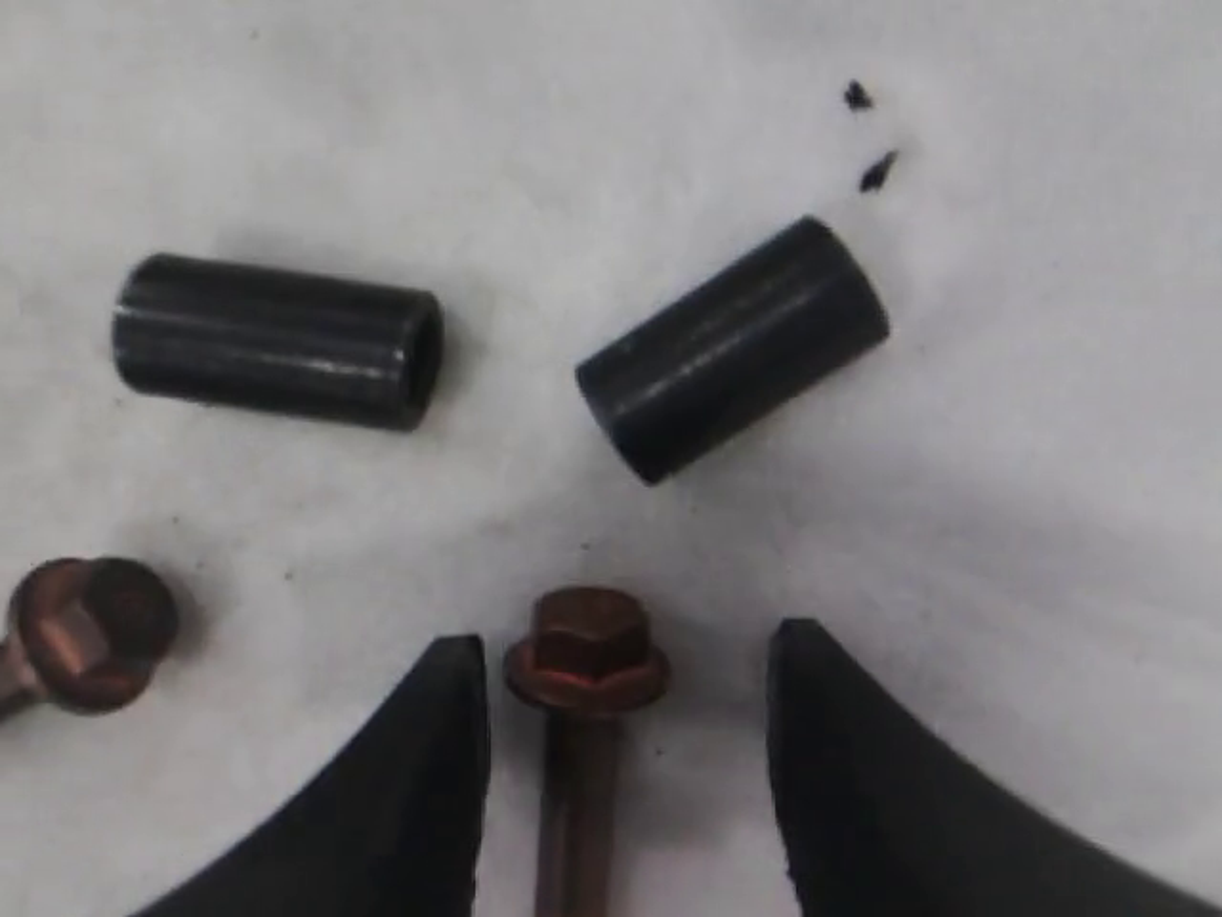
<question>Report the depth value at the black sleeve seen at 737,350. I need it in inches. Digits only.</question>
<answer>4.2</answer>
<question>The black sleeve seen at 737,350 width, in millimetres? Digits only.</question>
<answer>17</answer>
